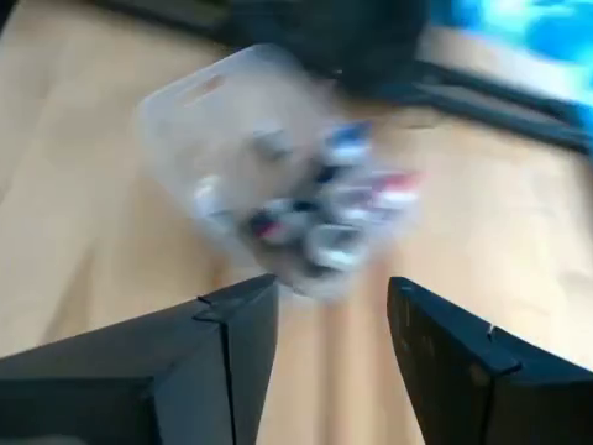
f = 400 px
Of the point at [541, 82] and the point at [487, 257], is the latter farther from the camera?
no
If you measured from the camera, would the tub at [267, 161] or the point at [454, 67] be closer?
tub at [267, 161]
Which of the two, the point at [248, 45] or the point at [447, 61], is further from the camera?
point at [447, 61]
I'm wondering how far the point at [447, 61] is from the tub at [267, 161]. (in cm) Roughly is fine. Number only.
30
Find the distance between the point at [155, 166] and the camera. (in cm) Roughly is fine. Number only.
35
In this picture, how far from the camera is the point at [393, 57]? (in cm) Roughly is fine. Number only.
43
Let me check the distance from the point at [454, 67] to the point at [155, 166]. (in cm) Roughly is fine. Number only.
40
